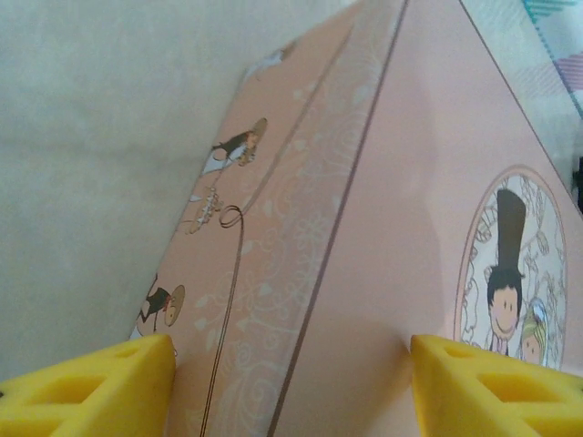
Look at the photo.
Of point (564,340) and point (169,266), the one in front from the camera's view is point (169,266).
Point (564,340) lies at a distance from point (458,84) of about 137 millimetres.
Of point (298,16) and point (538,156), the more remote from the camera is point (298,16).
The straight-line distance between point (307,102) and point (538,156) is 109 millimetres.
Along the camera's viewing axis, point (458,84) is 106 millimetres out.
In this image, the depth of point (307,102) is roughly 97 millimetres.
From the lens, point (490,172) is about 118 millimetres away.
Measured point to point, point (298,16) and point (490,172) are 125 millimetres apart.
